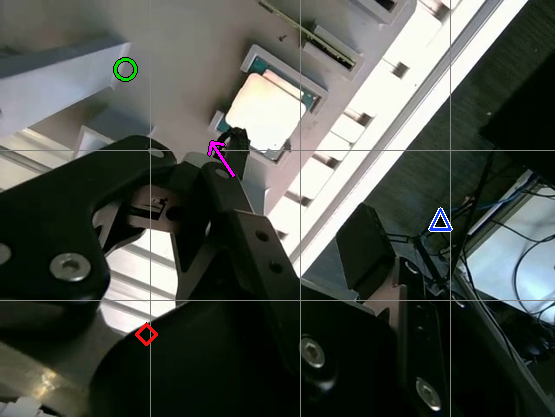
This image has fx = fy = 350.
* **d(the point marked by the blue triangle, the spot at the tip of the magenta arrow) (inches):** 47.3
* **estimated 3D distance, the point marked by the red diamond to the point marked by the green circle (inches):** 8.4
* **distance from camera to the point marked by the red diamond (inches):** 2.5
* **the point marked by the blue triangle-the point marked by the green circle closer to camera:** point marked by the green circle
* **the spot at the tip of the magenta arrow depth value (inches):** 10.0
